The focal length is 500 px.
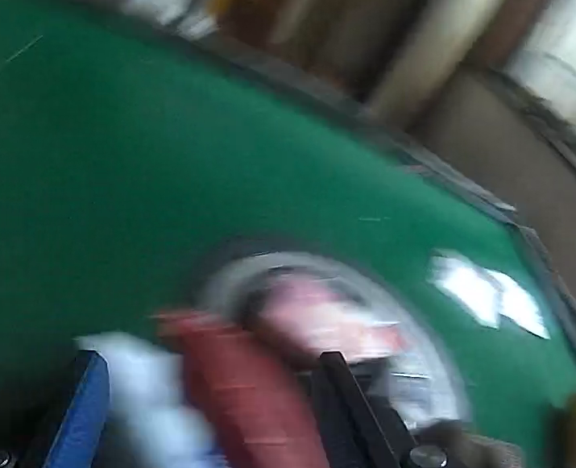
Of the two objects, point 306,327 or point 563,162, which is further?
point 563,162

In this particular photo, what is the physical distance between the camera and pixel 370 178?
0.554 metres

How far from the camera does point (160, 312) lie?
0.249 m

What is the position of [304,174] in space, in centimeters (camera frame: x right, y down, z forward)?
(1.6, -5.6, 46.9)

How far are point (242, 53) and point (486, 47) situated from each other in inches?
72.75

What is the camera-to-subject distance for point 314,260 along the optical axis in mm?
364

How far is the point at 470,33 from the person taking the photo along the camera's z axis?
6.554 ft

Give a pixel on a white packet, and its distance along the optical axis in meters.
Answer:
(167,453), 0.138 meters

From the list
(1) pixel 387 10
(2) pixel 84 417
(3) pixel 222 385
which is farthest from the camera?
(1) pixel 387 10

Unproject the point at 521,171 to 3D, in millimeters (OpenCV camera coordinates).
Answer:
(862, -222, 1672)

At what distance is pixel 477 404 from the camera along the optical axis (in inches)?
13.60

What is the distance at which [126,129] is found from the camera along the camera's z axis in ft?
1.190

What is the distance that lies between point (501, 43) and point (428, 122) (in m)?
0.530

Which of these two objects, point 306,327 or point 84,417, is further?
point 306,327

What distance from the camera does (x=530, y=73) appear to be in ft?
6.532

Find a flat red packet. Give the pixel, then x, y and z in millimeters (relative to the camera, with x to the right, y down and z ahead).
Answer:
(258,437), at (-9, 72, 166)

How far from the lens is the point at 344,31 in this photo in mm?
2314

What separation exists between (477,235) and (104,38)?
509 mm

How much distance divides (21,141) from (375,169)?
40.9cm
